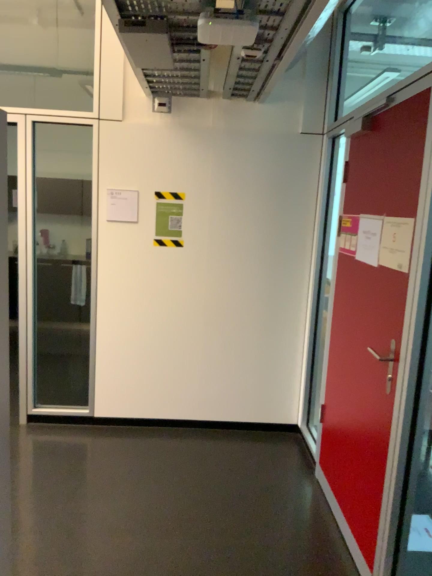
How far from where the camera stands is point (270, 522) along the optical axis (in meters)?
2.51

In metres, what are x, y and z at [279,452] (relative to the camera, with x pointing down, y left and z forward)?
(1.15, -0.43, 3.25)

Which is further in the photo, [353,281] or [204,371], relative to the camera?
[204,371]

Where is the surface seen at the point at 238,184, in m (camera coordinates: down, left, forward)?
(-0.66, -0.16, 3.29)

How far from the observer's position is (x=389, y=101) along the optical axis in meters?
2.09

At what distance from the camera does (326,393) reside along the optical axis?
2900 millimetres

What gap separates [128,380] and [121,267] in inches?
32.0

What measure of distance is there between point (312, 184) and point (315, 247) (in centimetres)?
43

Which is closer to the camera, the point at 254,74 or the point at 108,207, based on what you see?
the point at 254,74

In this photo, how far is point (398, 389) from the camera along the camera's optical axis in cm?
186

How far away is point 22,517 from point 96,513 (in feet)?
1.18

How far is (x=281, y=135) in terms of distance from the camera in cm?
326

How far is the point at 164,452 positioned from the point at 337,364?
4.21 feet

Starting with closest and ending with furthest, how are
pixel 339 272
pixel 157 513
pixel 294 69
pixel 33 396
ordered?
pixel 157 513 → pixel 339 272 → pixel 294 69 → pixel 33 396

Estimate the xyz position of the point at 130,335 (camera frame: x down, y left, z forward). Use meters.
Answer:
(0.38, 0.60, 3.41)

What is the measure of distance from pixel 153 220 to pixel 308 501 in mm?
1996

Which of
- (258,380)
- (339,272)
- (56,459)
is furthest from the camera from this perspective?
(258,380)

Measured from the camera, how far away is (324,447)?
9.46 ft

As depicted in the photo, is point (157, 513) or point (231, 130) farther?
point (231, 130)

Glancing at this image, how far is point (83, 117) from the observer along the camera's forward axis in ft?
9.29

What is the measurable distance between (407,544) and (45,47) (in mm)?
4219

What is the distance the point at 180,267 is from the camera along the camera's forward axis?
336 cm

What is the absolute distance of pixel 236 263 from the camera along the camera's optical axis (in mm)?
3373
